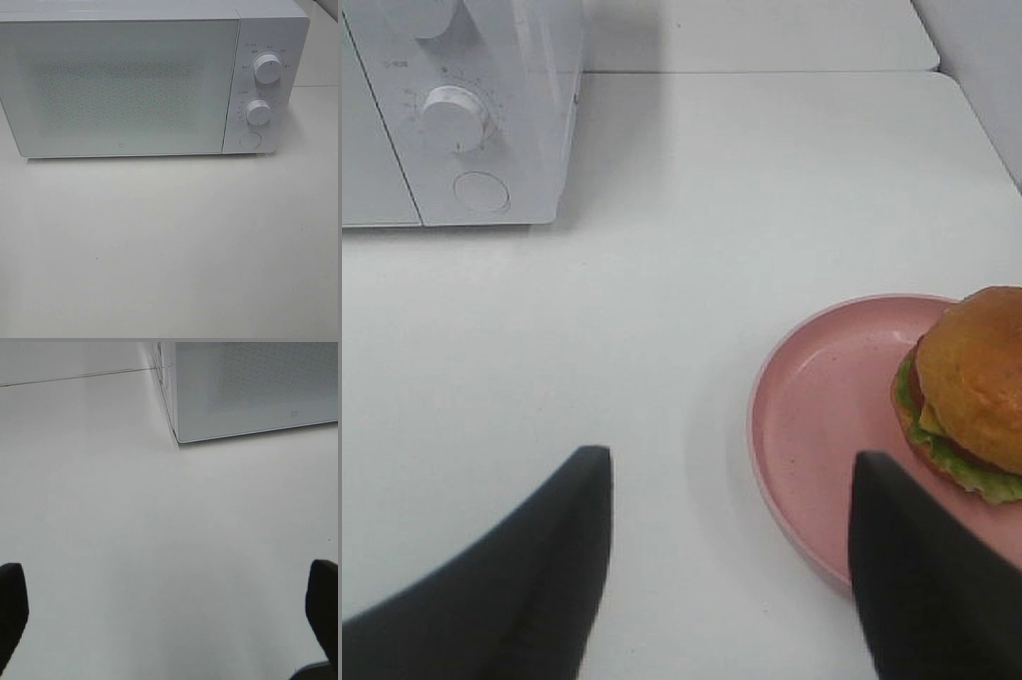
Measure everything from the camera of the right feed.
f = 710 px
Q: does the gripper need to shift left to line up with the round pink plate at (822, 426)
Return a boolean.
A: False
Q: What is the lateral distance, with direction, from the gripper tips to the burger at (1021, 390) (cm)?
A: Right 13.6 centimetres.
